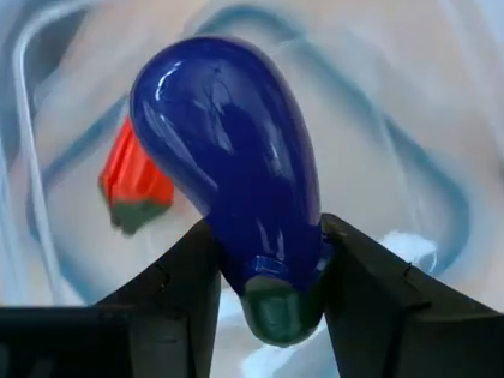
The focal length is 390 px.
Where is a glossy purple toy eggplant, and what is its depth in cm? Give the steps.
Location: (220, 127)
Edges: (173, 45), (322, 297)
Size in pixels = sqrt((322 - 173)^2 + (297 - 45)^2) = 293 px
True size ≈ 6.4 cm
Depth = focal length * true size / size in pixels = 390 * 6.4 / 293 = 8.5 cm
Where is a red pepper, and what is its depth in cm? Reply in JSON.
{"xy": [137, 186], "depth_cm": 15.6}
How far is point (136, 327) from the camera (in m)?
0.04
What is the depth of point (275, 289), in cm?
8.2
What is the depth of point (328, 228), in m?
0.09
